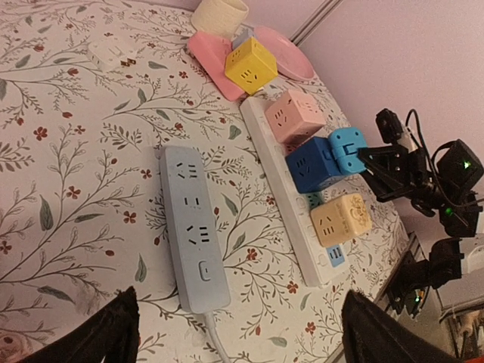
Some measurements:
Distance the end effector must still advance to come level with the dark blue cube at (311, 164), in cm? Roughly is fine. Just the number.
25

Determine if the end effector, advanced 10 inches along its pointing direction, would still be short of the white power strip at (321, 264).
Nope

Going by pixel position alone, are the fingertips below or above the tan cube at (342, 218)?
Below

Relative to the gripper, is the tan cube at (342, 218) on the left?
Nope

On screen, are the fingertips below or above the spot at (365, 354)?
Above

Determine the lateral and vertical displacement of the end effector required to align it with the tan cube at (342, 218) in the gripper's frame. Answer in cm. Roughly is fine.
13 to the right; 9 down

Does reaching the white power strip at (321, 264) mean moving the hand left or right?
right

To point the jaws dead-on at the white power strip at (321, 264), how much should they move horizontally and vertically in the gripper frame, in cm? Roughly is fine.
11 to the right; 15 down

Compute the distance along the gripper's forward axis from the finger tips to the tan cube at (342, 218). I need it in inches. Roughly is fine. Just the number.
7

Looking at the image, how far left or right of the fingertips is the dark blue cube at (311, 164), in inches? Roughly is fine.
4 to the right

